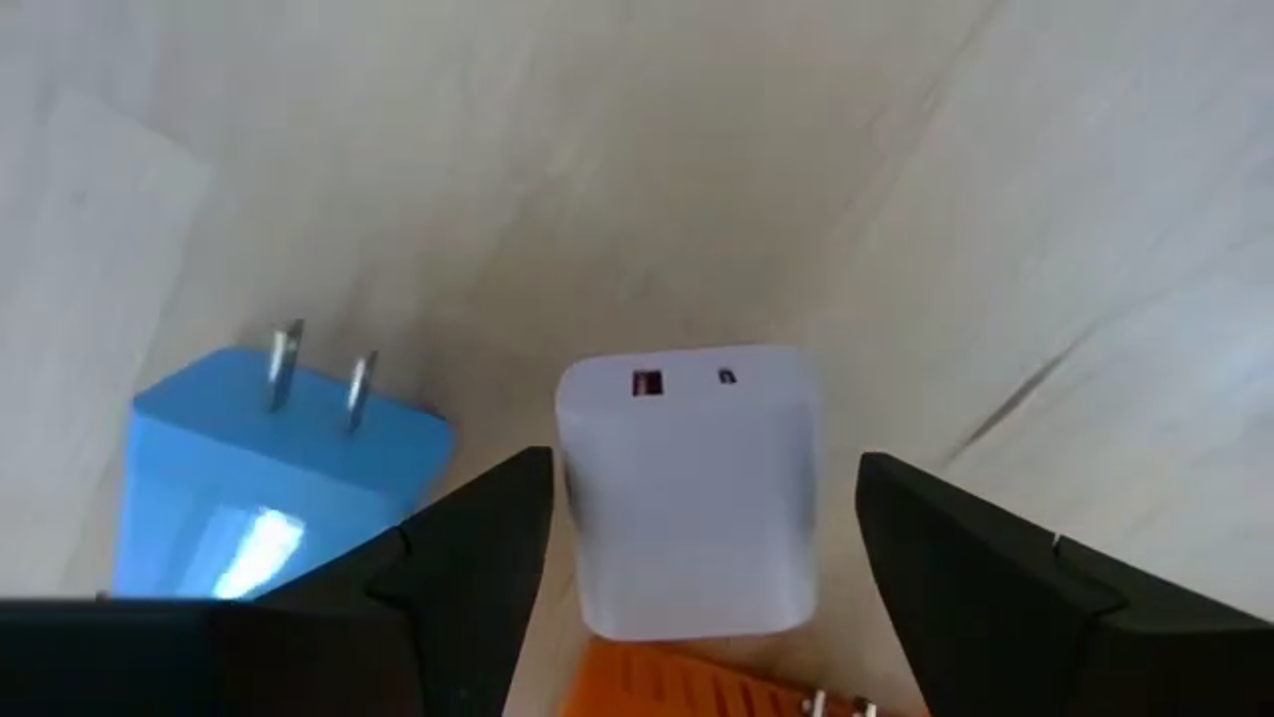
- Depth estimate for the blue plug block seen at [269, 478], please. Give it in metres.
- 0.097 m.
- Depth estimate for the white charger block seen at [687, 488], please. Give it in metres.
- 0.098 m.
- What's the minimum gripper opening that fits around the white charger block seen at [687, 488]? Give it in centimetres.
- 3.9 cm.
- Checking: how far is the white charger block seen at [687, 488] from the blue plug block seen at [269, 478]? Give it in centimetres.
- 6.3 cm.
